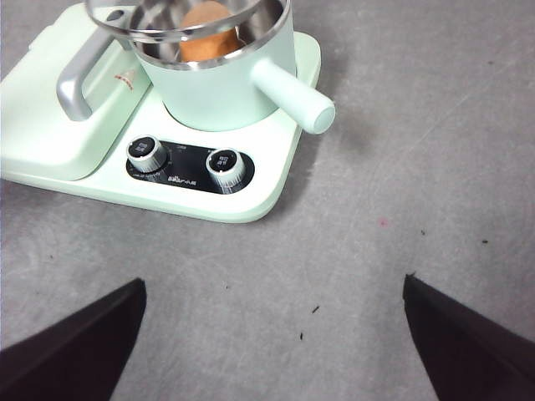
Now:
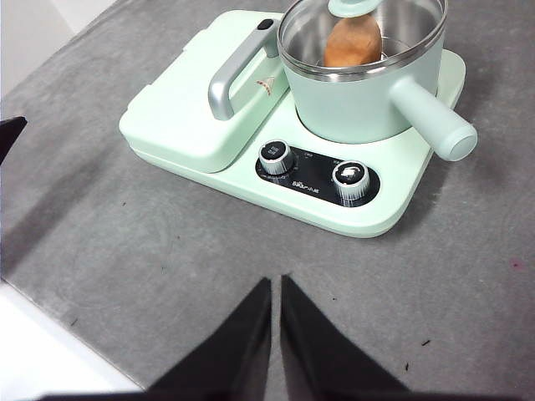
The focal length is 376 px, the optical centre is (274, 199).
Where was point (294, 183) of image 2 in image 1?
[170, 178]
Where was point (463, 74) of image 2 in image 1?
[318, 54]
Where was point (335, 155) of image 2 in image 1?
[208, 145]
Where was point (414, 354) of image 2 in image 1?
[306, 323]
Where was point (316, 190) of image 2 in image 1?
[193, 183]
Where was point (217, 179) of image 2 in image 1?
[85, 185]
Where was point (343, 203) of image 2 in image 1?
[222, 191]
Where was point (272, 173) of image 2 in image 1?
[145, 171]
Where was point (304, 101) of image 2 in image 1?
[168, 93]
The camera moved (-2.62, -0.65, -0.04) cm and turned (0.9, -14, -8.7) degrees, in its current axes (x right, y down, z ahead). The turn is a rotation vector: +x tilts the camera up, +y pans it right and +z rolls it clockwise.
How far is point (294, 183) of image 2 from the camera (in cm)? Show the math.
Match in image 1: (170, 178)
Lens distortion: small
Without the rotation = (170, 178) rotated by (-0.9, 14, 8.7) degrees = (268, 176)
Shift in x = 268 − 294 = -26 px
Pixels from centre = 268 − 274 = -6 px
Depth = (focal length × move right − pixels from centre × move ahead) ÷ shift = (376 × (-2.62) − (-6) × (-0.04)) ÷ (-26) = (-985.12 − 0.24) ÷ (-26) = -985.36 ÷ (-26) = 37.9 cm
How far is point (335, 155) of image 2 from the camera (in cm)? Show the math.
Match in image 1: (208, 145)
Lens distortion: small
Without the rotation = (208, 145) rotated by (-0.9, 14, 8.7) degrees = (309, 149)
Shift in x = 309 − 335 = -26 px
Pixels from centre = 309 − 274 = 35 px
Depth = (focal length × move right − pixels from centre × move ahead) ÷ shift = (376 × (-2.62) − 35 × (-0.04)) ÷ (-26) = (-985.12 − (-1.4)) ÷ (-26) = -983.72 ÷ (-26) = 37.8 cm
